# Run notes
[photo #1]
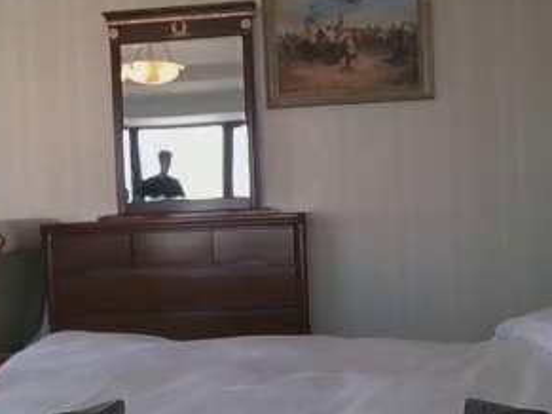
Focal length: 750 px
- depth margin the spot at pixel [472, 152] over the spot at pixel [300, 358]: 7.0 ft
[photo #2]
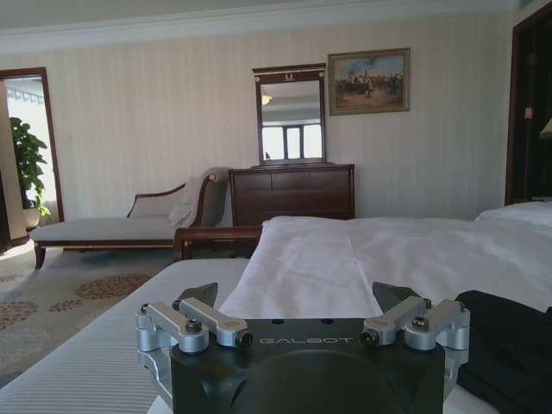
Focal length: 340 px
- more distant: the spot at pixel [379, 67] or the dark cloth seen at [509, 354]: the spot at pixel [379, 67]
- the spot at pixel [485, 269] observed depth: 2.6 ft
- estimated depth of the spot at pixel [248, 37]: 11.1 ft
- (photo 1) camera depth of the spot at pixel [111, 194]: 11.9 ft
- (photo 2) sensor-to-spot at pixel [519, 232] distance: 3.9 ft
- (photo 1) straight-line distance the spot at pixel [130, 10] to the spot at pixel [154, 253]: 3.9 ft
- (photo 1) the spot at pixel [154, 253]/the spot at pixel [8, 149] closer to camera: the spot at pixel [154, 253]
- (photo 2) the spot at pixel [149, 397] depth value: 2.2 ft
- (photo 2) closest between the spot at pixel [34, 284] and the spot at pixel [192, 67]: the spot at pixel [34, 284]
